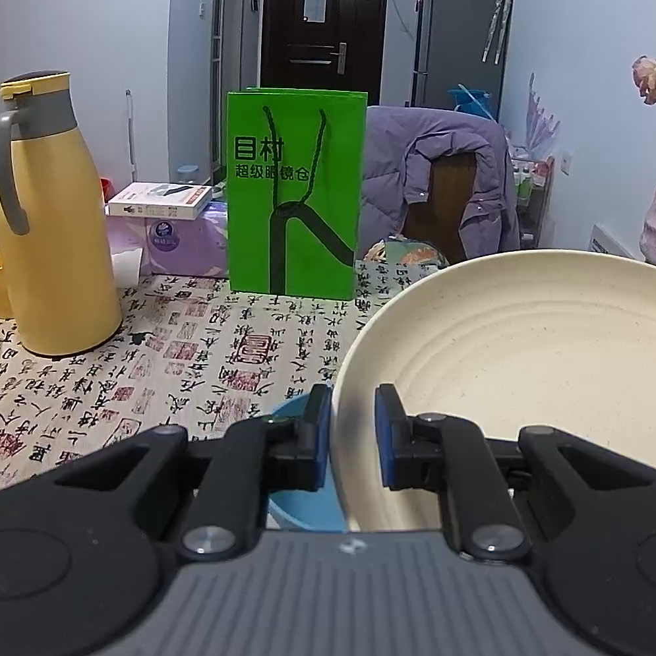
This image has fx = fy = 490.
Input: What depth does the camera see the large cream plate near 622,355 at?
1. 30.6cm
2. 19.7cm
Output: 2
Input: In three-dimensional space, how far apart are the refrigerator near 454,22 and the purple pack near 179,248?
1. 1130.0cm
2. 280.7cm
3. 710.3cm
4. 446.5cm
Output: 2
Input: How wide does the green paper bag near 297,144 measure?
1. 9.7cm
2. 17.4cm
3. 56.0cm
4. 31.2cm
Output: 2
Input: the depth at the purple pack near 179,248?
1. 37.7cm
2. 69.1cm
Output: 2
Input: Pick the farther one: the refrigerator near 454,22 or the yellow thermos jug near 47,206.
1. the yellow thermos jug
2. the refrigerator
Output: 2
